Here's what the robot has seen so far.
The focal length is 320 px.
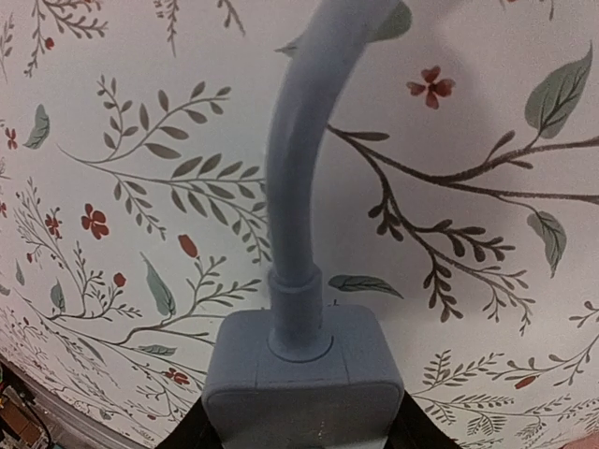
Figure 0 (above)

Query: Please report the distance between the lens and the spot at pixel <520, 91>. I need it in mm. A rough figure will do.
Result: 66 millimeters
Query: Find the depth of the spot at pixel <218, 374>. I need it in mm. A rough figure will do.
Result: 65 millimeters
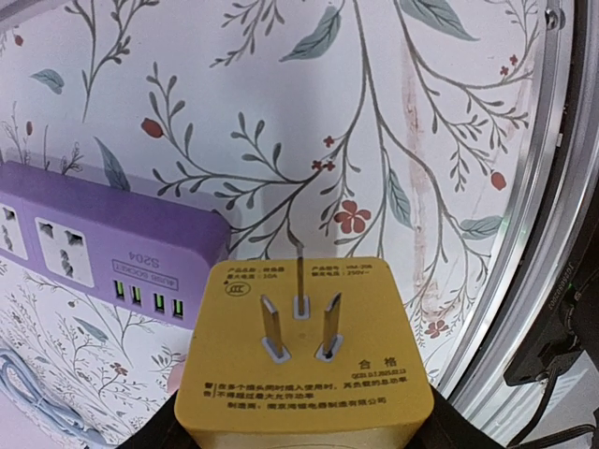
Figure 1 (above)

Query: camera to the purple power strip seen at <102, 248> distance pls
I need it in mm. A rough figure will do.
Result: 121 millimeters
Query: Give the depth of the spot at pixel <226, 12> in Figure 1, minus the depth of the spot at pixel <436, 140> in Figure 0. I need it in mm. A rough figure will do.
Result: 23 millimeters
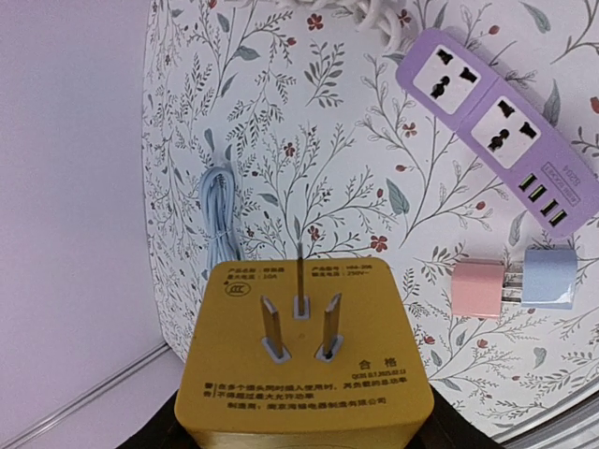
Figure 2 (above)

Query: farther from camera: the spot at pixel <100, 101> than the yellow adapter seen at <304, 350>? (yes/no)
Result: yes
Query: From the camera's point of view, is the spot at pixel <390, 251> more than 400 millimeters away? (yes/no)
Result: no
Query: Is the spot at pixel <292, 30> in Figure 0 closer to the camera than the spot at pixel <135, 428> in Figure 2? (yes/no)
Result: yes
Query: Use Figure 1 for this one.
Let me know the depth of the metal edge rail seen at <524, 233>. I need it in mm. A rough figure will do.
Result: 153 millimeters
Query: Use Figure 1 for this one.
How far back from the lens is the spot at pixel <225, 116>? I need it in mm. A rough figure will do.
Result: 121 millimeters
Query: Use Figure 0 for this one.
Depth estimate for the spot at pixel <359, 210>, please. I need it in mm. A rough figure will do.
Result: 91 millimeters
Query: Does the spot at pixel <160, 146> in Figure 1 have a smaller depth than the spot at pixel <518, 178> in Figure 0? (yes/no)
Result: no
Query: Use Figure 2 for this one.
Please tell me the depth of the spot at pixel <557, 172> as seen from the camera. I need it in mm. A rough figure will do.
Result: 147 millimeters
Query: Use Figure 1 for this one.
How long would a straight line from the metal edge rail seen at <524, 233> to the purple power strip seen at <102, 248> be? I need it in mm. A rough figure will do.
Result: 217 millimeters
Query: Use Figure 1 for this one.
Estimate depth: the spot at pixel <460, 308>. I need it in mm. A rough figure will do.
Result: 164 millimeters
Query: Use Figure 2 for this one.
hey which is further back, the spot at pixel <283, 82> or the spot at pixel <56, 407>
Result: the spot at pixel <56, 407>
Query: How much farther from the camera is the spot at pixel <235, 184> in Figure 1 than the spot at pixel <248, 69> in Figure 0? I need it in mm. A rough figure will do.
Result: 57 millimeters
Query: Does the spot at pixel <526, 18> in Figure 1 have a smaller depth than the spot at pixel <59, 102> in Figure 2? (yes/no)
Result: yes
